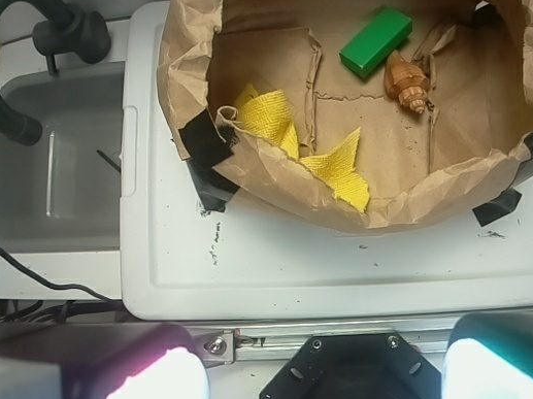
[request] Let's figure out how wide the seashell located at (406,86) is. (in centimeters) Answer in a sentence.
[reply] The real-world width of the seashell located at (406,86) is close to 3 centimeters.
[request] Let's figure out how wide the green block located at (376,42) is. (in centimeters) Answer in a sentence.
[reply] The real-world width of the green block located at (376,42) is close to 3 centimeters.
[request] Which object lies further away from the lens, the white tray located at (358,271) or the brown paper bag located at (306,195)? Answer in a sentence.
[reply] In this photo, of the white tray located at (358,271) and the brown paper bag located at (306,195), the more distant one is the white tray.
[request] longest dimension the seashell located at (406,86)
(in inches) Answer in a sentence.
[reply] The span of the seashell located at (406,86) along its longest direction is 2 inches.
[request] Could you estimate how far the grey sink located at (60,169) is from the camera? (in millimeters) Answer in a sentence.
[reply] From the viewpoint of this photo, the grey sink located at (60,169) is 354 millimeters away.
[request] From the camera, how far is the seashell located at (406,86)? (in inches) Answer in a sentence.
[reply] The camera sees the seashell located at (406,86) at a depth of 11 inches.
